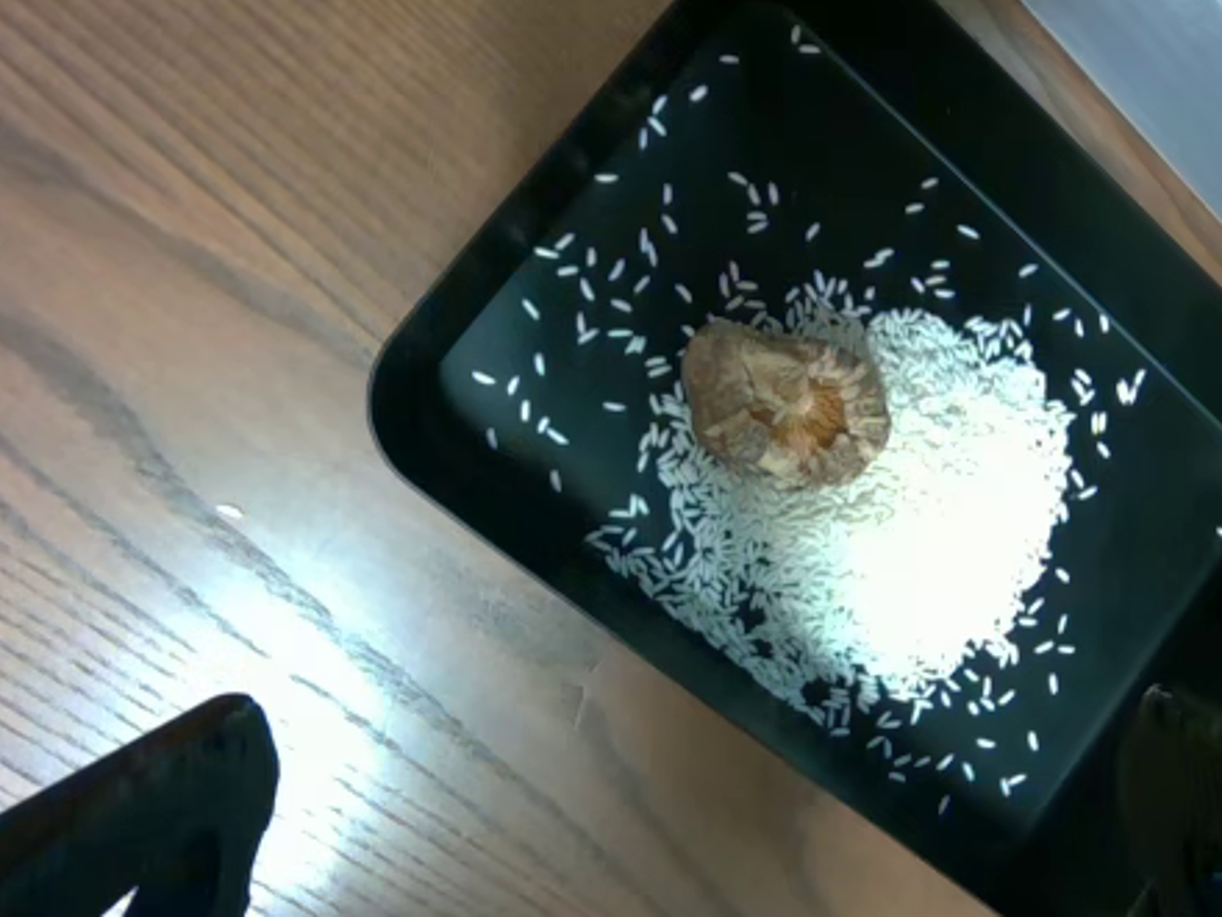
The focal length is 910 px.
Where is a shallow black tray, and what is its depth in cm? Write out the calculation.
Location: (881, 112)
Edge pixels: (700, 695), (1104, 176)
Size in the image = sqrt((1104 - 700)^2 + (695 - 176)^2) = 658 px
Actual size ≈ 19.5 cm
Distance from the camera = focal length * actual size / size in the image = 910 * 19.5 / 658 = 27.0 cm
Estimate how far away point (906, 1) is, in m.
0.25
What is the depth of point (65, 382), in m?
0.24
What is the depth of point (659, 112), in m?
0.27
